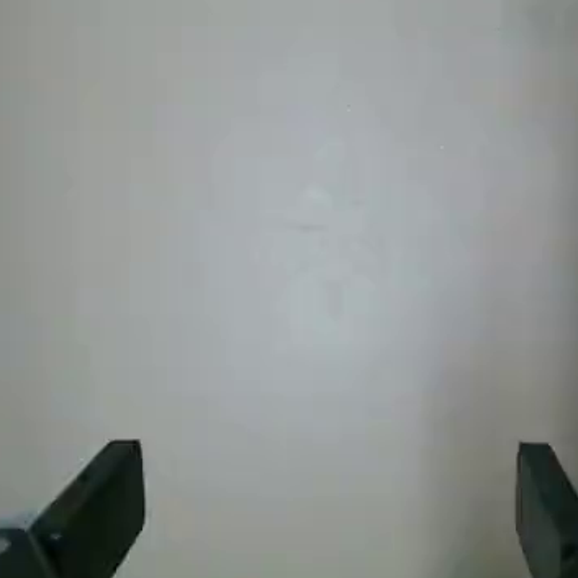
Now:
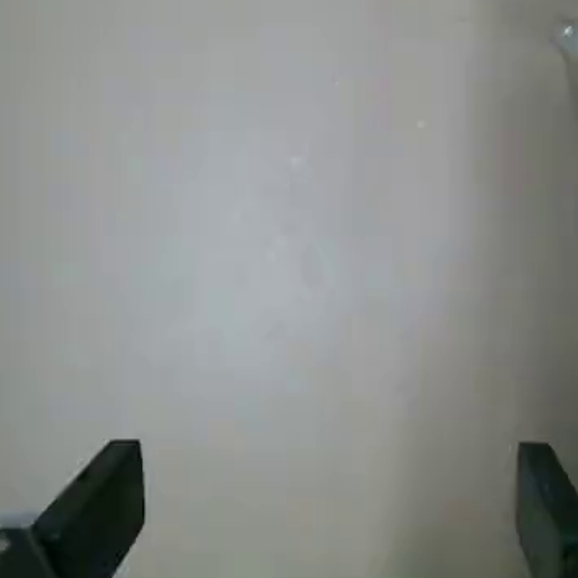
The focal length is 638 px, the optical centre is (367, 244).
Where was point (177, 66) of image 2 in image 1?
[191, 93]
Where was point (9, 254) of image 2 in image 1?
[42, 285]
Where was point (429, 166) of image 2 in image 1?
[458, 189]
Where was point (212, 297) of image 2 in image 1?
[238, 327]
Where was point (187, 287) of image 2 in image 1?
[213, 317]
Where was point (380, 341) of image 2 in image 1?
[413, 373]
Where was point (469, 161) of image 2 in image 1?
[501, 182]
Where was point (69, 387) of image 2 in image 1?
[106, 414]
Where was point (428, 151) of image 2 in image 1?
[456, 173]
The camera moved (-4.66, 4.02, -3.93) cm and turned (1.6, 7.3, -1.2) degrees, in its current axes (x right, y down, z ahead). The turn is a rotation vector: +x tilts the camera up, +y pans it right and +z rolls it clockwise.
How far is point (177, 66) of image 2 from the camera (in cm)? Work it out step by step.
Match in image 1: (191, 93)
Lens distortion: small
With the camera's turn undone = (191, 93) rotated by (-1.6, -7.3, 1.2) degrees = (105, 101)
Disparity in x = 105 − 177 = -72 px
Pixels from centre = 105 − 367 = -262 px
Depth = (focal length × move right − pixels from centre × move ahead) ÷ disparity = (638 × (-4.66) − (-262) × (-3.93)) ÷ (-72) = (-2973.08 − 1029.66) ÷ (-72) = -4002.74 ÷ (-72) = 55.6 cm
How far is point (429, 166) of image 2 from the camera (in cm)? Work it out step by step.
Match in image 1: (458, 189)
Lens distortion: small
With the camera's turn undone = (458, 189) rotated by (-1.6, -7.3, 1.2) degrees = (377, 208)
Disparity in x = 377 − 429 = -52 px
Pixels from centre = 377 − 367 = 10 px
Depth = (focal length × move right − pixels from centre × move ahead) ÷ disparity = (638 × (-4.66) − 10 × (-3.93)) ÷ (-52) = (-2973.08 − (-39.3)) ÷ (-52) = -2933.78 ÷ (-52) = 56.4 cm
